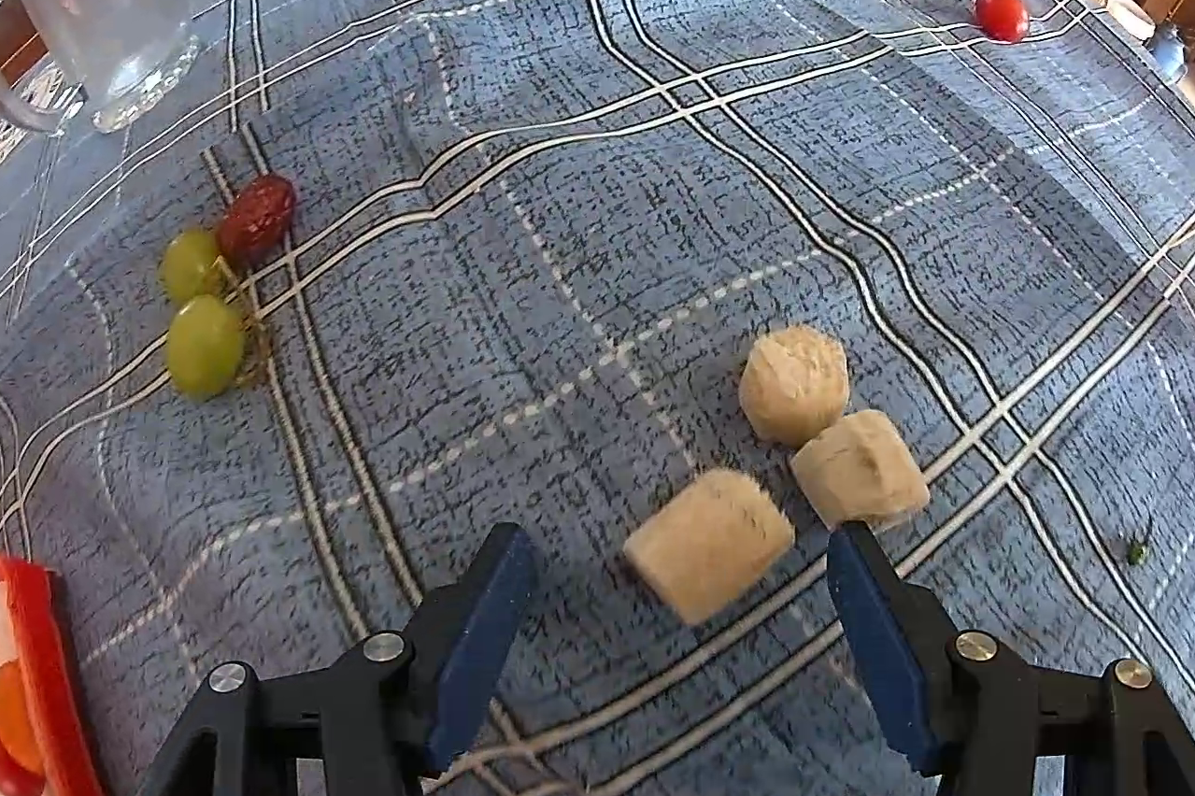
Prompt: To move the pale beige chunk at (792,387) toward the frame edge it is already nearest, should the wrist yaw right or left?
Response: left

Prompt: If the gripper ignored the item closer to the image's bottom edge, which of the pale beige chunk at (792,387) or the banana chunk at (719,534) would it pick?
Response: the pale beige chunk

